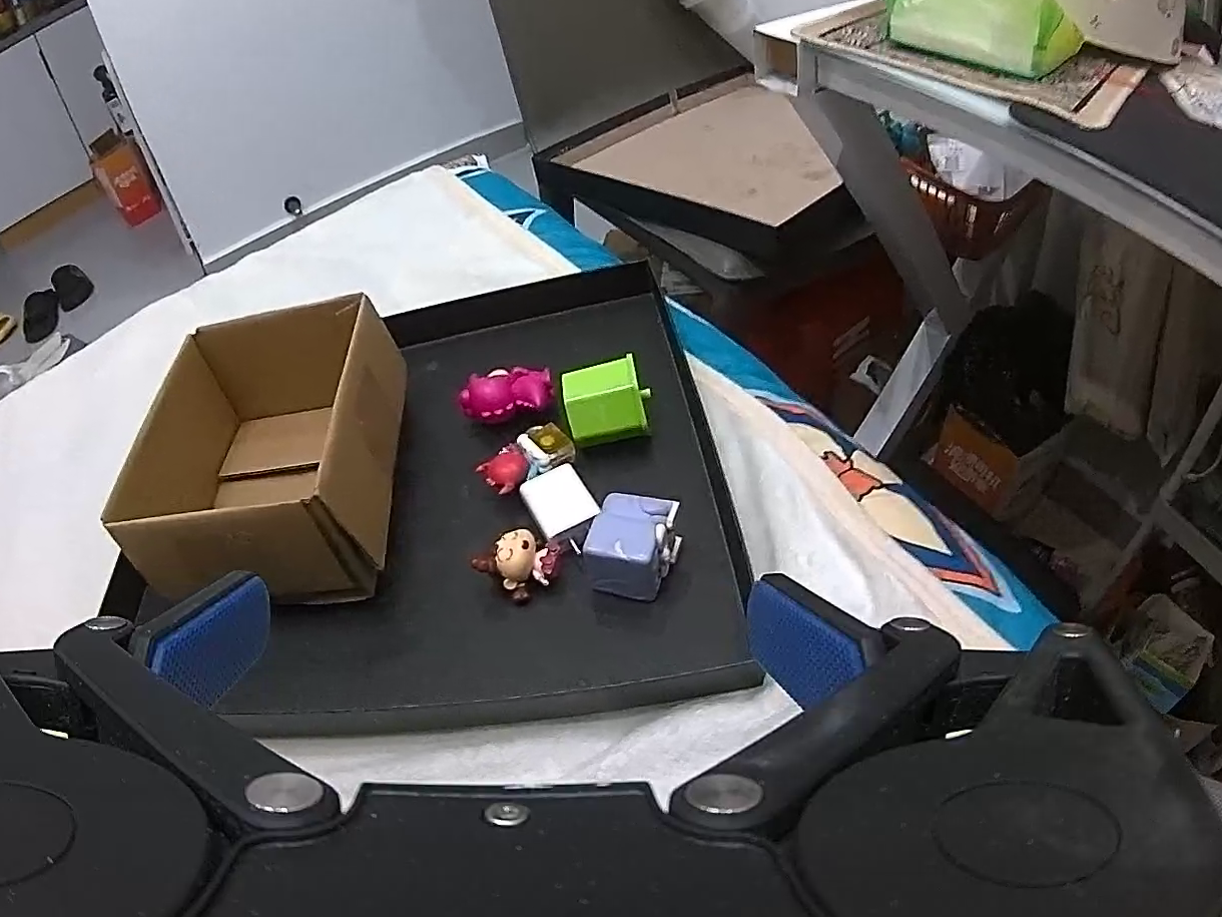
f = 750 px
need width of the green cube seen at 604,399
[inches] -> 2.2
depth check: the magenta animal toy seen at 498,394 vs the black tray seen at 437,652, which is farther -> magenta animal toy
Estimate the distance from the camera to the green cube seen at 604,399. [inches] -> 18.5
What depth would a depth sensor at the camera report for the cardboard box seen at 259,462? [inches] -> 21.7
